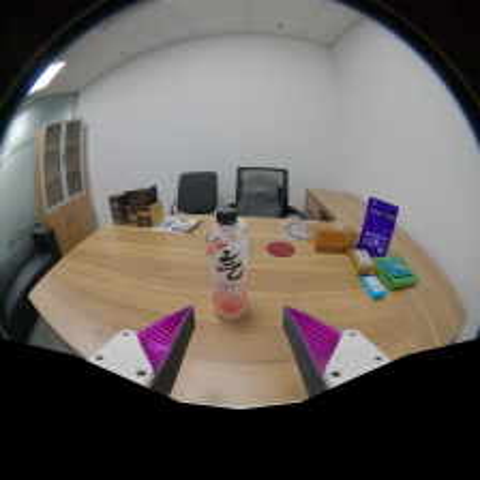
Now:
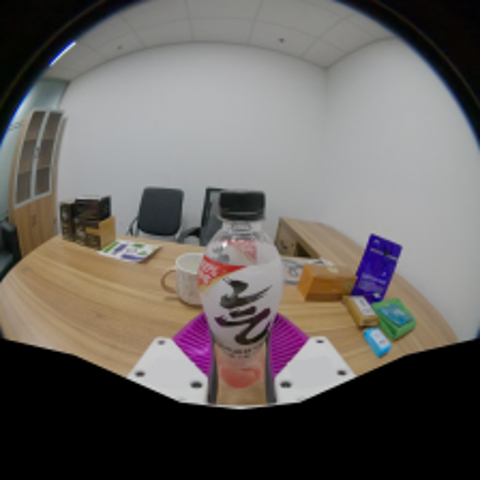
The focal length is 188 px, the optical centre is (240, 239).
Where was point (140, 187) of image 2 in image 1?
[176, 174]
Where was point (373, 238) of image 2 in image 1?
[372, 200]
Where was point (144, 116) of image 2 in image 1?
[168, 110]
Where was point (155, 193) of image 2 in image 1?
[190, 177]
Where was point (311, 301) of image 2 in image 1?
[321, 252]
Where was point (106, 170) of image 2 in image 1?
[139, 162]
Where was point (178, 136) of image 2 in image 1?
[204, 123]
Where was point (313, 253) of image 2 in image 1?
[332, 218]
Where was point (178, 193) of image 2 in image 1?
[212, 175]
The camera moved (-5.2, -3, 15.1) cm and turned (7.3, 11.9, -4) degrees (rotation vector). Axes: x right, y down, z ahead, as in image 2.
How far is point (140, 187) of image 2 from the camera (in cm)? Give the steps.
Match in image 1: (176, 174)
Lens distortion: too large to triangulate
Estimated depth: about 159.3 cm
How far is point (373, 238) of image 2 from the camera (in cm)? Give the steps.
Match in image 1: (372, 200)
Lens distortion: too large to triangulate
Estimated depth: about 43.8 cm
